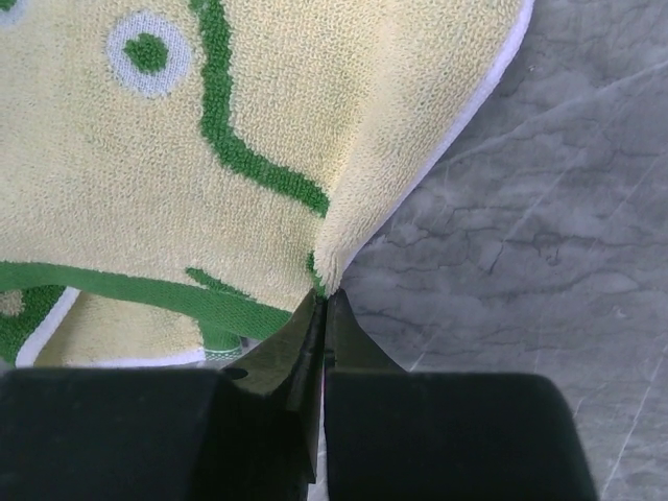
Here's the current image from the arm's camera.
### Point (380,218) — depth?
13.1 cm

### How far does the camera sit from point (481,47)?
10.5 cm

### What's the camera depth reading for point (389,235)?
13.9 cm

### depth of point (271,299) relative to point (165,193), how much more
2.1 cm

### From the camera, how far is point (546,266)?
13.8 cm

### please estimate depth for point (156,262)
13.6 cm

